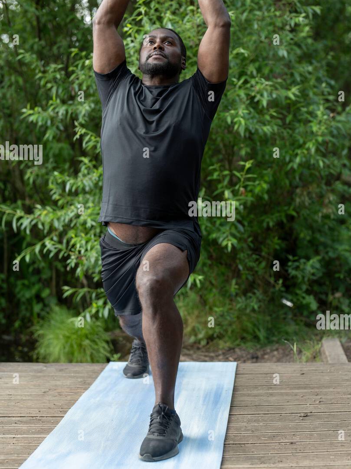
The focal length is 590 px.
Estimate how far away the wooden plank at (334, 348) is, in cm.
353.9
